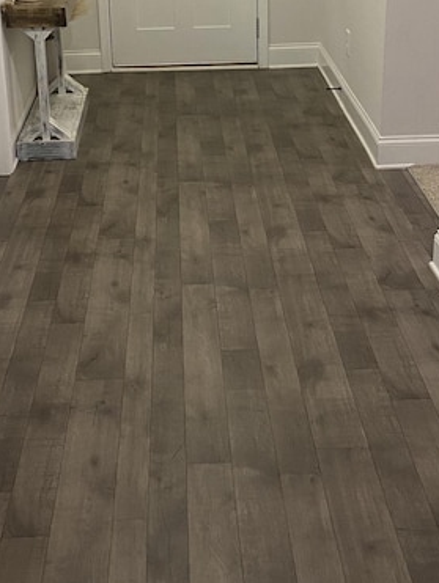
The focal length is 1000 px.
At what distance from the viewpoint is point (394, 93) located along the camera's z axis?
14.6ft

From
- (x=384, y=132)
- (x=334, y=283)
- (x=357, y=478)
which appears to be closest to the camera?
(x=357, y=478)

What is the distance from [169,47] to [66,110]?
1143mm

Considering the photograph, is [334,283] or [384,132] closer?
[334,283]

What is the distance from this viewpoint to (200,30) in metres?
6.05

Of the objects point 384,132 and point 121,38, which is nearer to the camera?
point 384,132

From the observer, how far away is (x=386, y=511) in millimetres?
2452

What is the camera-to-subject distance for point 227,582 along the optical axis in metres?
2.25

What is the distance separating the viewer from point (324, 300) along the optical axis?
3389mm

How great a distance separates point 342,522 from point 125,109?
136 inches

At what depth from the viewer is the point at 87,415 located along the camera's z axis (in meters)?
2.81

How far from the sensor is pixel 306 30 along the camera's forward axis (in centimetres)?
609

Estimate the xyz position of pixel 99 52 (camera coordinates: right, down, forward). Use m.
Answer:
(-0.74, -1.48, 6.07)

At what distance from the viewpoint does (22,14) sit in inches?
172

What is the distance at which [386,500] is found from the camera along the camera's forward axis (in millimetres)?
2487

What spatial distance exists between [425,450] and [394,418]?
150 mm

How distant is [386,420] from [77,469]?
0.83m

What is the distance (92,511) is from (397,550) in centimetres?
71

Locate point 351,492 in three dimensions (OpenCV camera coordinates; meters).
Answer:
(0.32, 0.48, 2.52)

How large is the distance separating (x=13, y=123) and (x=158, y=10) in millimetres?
1696

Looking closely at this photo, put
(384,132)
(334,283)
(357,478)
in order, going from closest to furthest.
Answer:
(357,478) < (334,283) < (384,132)

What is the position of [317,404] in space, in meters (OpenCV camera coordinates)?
(0.27, 0.31, 2.85)

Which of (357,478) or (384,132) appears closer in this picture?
(357,478)
